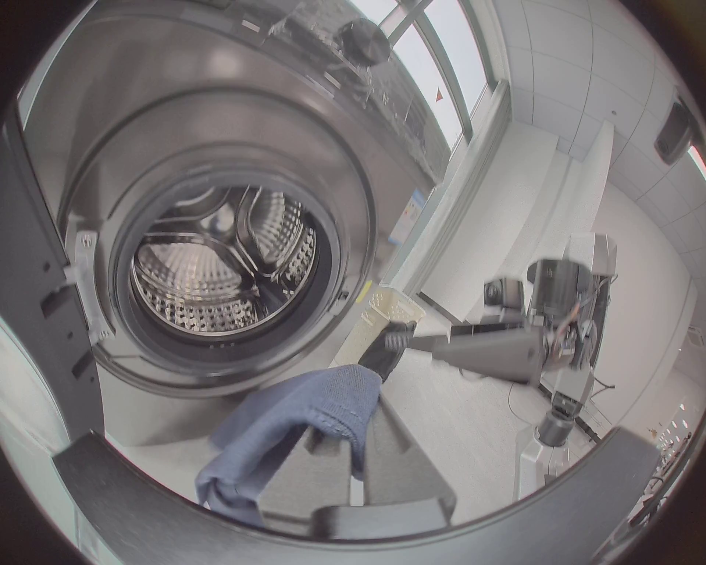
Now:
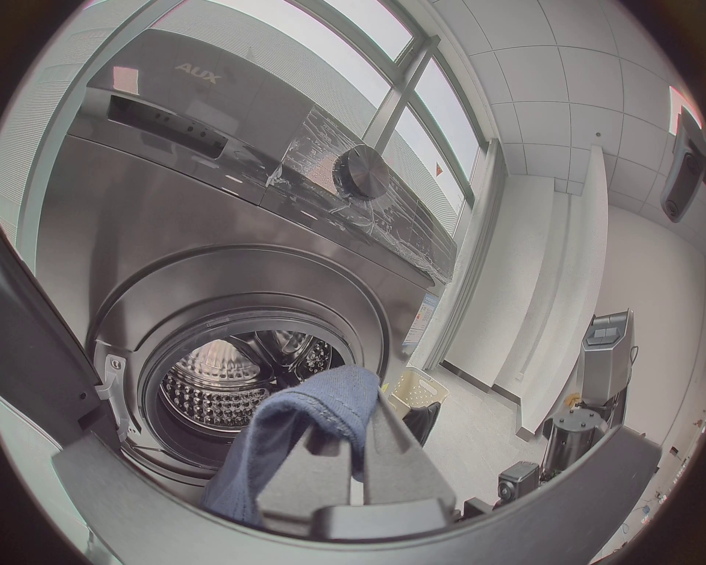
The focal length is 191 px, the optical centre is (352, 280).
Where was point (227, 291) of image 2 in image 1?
[212, 137]
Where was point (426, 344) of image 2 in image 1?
[407, 269]
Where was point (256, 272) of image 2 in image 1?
[245, 119]
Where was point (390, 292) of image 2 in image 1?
[382, 172]
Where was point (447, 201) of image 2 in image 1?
[444, 131]
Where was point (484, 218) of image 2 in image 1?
[479, 156]
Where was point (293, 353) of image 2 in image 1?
[276, 262]
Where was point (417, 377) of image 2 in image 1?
[395, 298]
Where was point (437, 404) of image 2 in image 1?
[413, 322]
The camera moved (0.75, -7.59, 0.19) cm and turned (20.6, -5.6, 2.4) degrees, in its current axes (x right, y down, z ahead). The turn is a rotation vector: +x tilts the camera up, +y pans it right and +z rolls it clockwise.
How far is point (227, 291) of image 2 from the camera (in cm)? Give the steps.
Same point in image 1: (212, 137)
Lens distortion: too large to triangulate
Depth ≈ 15.8 cm
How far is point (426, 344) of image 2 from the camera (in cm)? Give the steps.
Same point in image 1: (407, 269)
Lens distortion: small
Corrected for the turn = (407, 269) rotated by (-20.6, 5.6, -2.4) degrees = (432, 337)
Parallax in y = 337 − 344 = -7 px, too small to triangulate
Depth ≈ 180.6 cm
